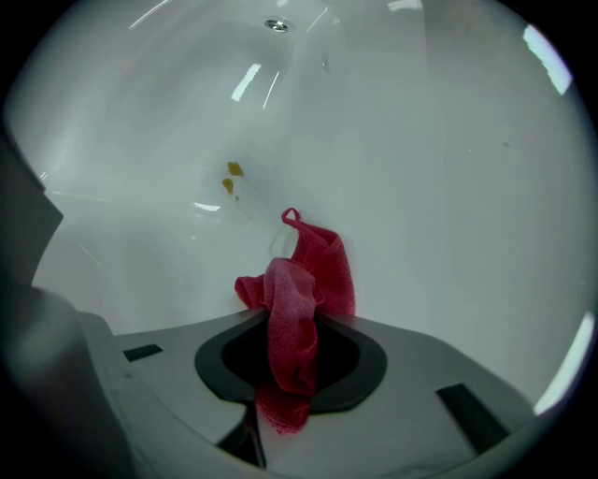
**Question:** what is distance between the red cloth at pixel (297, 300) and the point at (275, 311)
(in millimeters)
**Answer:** 16 millimeters

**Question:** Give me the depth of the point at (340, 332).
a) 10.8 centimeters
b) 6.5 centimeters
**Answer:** b) 6.5 centimeters

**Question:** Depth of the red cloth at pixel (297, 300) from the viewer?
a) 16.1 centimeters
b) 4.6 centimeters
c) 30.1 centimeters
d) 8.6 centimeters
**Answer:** d) 8.6 centimeters

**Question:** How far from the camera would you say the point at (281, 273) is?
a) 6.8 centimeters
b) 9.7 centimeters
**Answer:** b) 9.7 centimeters

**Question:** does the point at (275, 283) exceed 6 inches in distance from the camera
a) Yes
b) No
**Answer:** b) No

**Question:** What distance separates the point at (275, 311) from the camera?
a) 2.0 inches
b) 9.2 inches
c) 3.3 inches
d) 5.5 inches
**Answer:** c) 3.3 inches

